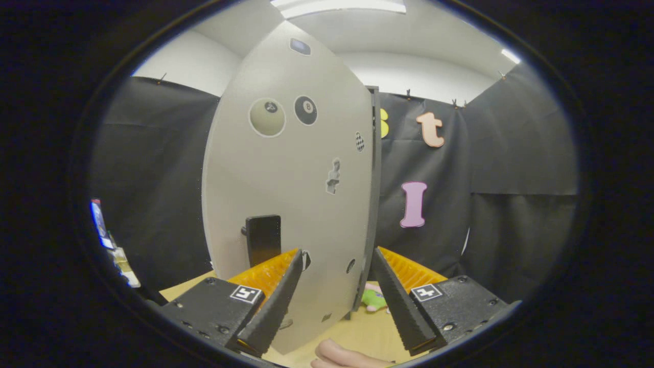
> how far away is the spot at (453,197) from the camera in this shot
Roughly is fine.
779 mm.
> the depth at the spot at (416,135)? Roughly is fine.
844 mm.
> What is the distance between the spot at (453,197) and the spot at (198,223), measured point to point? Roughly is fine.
1656 mm.
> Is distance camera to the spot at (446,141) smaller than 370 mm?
No.
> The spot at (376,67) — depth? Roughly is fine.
1002 mm.
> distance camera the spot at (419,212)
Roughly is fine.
842 mm.
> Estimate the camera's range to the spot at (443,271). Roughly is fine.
758 mm.
